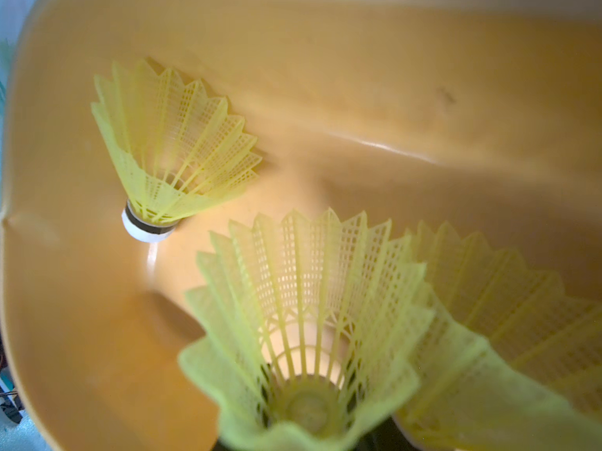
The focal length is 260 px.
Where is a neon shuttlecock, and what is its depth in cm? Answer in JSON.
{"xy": [179, 146], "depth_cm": 13.0}
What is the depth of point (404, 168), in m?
0.103
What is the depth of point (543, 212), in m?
0.089
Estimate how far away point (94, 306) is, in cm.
14.1
